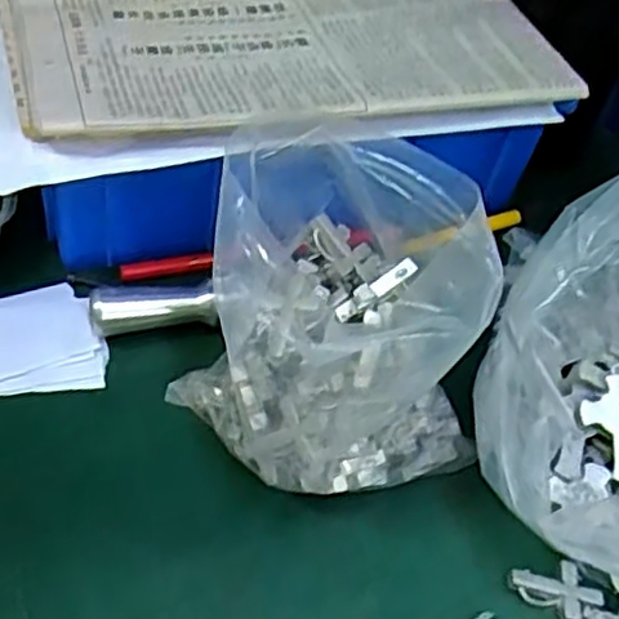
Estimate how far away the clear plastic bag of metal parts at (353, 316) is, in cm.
33.0
